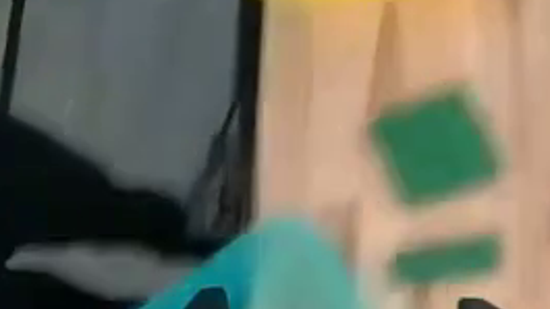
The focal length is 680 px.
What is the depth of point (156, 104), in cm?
184.2
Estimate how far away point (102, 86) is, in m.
1.957
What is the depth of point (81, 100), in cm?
198.3
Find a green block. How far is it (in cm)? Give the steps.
Position in the image: (430, 137)
Edge pixels: (386, 167), (482, 128)
Span in pixels = √((482 - 386)² + (167 - 128)²) = 104 px
Actual span ≈ 7.7 cm
Depth = focal length · actual span / span in pixels = 680 · 7.7 / 104 = 50.3 cm
